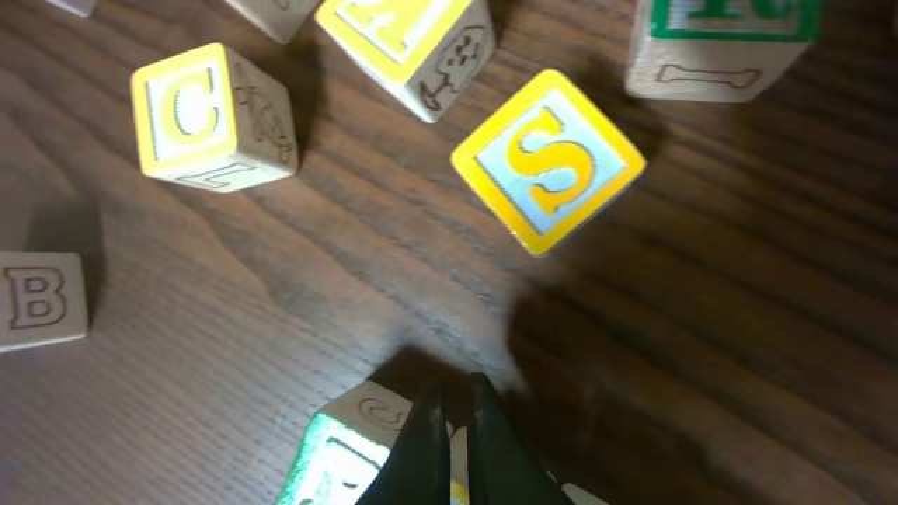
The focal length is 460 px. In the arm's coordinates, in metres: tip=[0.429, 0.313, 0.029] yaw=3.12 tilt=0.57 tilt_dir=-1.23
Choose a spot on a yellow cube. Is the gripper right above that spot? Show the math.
Yellow cube: pixel (547, 160)
Going straight down, the gripper lands at: (471, 387)
Gap right in the picture: about 0.022 m
Gap up in the picture: about 0.053 m
Picture right, in the arm's axes = (cos(yaw), sin(yaw)) = (cos(3.12), sin(3.12)) = (-1.000, 0.022)
Picture up, in the arm's axes = (-sin(yaw), cos(yaw)) = (-0.022, -1.000)
Move = gap right * picture right + gap up * picture up = 0.022 * (-1.000, 0.022) + 0.053 * (-0.022, -1.000) = (-0.023, -0.053) m
Goal = tip + move = (0.429, 0.313) + (-0.023, -0.053) = (0.406, 0.260) m
Length of the move = sqrt((-0.023)^2 + (-0.053)^2) = 0.058 m
Lined up (within 0.02 m)? 0.058 >= 0.02, so no
